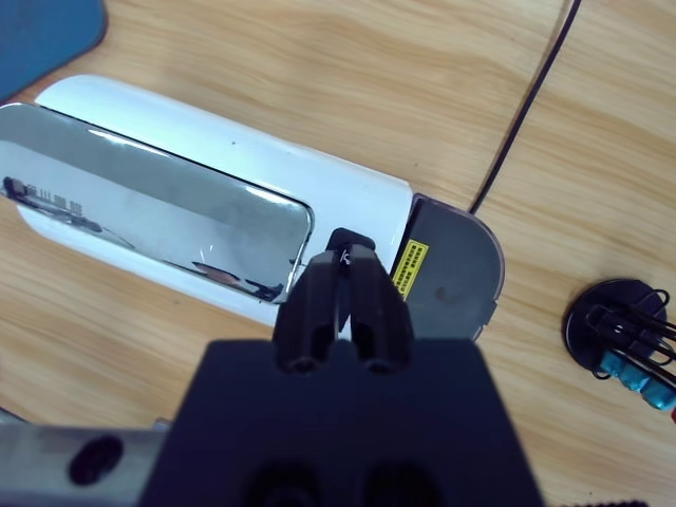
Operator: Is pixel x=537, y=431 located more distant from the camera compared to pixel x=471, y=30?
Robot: Yes.
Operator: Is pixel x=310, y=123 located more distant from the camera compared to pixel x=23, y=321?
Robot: No.
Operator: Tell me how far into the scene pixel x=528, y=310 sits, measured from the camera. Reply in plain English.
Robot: From the viewpoint of this photo, pixel x=528, y=310 is 35.5 cm away.
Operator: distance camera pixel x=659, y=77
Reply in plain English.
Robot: Looking through the camera, pixel x=659, y=77 is about 29.9 cm away.
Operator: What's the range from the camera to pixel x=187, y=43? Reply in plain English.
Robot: Pixel x=187, y=43 lies at roughly 33.5 cm from the camera.
